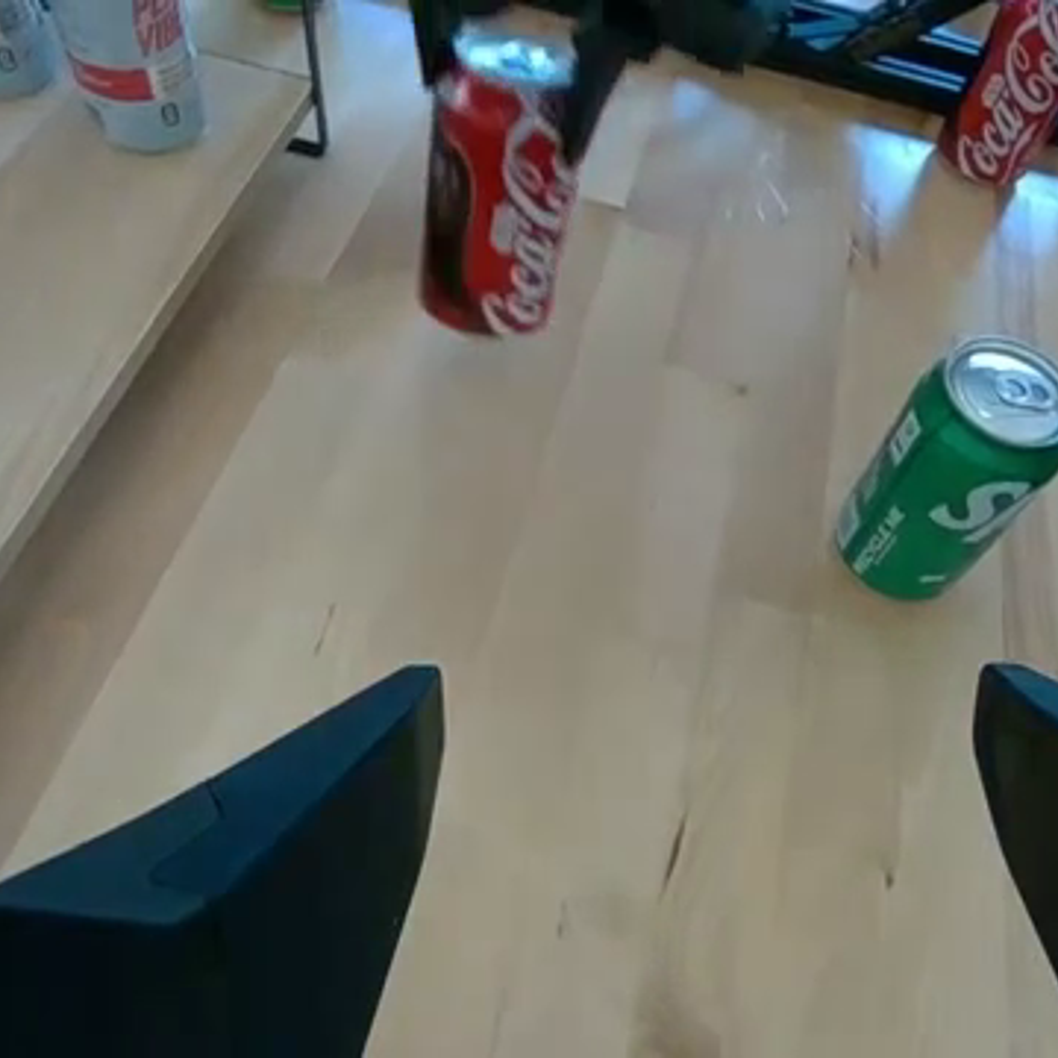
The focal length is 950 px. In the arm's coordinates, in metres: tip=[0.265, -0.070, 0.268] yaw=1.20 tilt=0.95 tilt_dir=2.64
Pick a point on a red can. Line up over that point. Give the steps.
Red can: at (495, 192)
Going straight down, the gripper lands at: (505, 1023)
Gap right in the picture: about -0.032 m
Gap up in the picture: about 0.294 m
Picture right, in the arm's axes = (cos(yaw), sin(yaw)) = (cos(1.20), sin(1.20)) = (0.362, 0.932)
Picture up, in the arm's axes = (-sin(yaw), cos(yaw)) = (-0.932, 0.362)
Move = gap right * picture right + gap up * picture up = -0.032 * (0.362, 0.932) + 0.294 * (-0.932, 0.362) = (-0.286, 0.077) m
Goal = tip + move = (0.265, -0.070) + (-0.286, 0.077) = (-0.021, 0.007) m
Distance to move = sqrt((-0.286)^2 + 0.077^2) = 0.296 m
Lined up before the move (within 0.02 m)? 0.296 >= 0.02, so no
